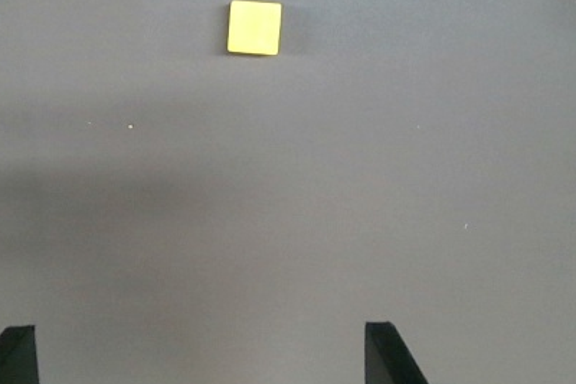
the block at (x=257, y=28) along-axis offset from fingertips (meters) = 0.401
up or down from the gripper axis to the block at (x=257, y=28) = up
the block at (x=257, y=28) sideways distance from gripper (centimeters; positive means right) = 3.3
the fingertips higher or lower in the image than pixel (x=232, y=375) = higher
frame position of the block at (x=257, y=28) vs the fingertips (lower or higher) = higher
